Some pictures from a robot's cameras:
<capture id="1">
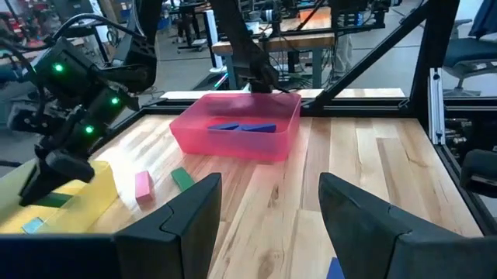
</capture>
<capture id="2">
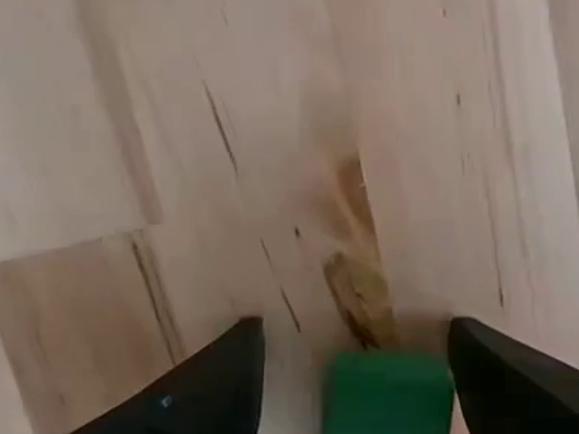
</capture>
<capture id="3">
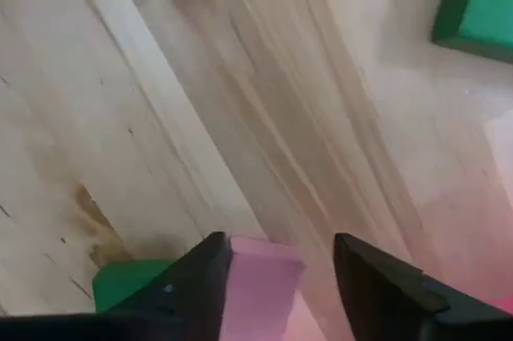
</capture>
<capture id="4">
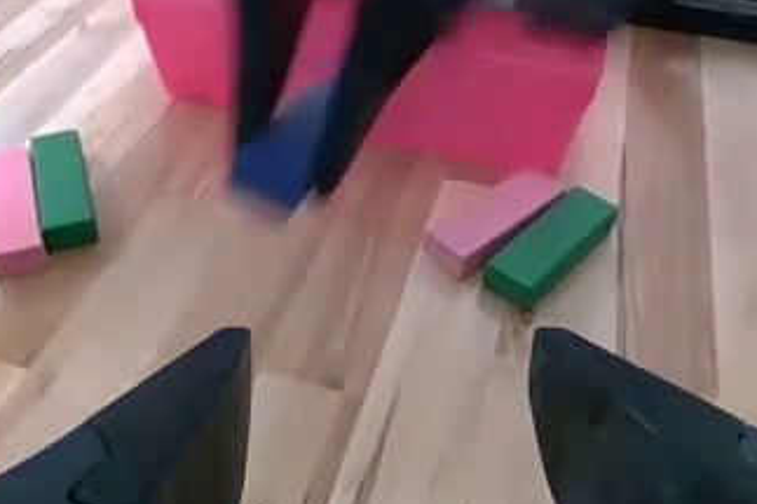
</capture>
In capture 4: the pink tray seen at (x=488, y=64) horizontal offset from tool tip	right by 6.3 centimeters
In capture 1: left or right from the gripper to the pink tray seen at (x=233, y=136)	left
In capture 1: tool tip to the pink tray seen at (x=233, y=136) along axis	35.8 centimeters
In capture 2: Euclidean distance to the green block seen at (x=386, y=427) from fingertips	2.0 centimeters
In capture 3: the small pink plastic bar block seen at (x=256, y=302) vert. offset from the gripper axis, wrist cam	down by 2.0 centimeters
